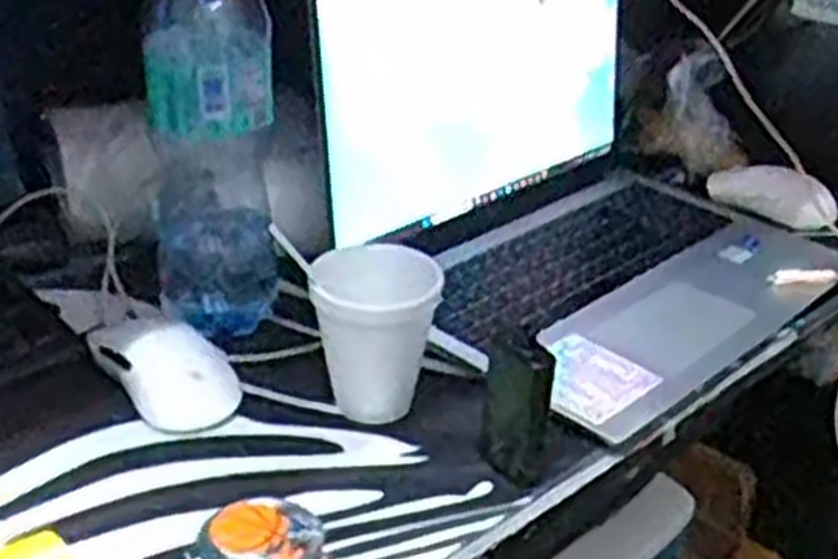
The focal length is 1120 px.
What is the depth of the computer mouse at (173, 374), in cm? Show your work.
Edge pixels: (129, 318), (217, 426)
Real size ≈ 8.6 cm
Apparent size = √((217 - 129)² + (426 - 318)²) = 139 px
Depth = focal length × real size / apparent size = 1120 × 8.6 / 139 = 69.3 cm
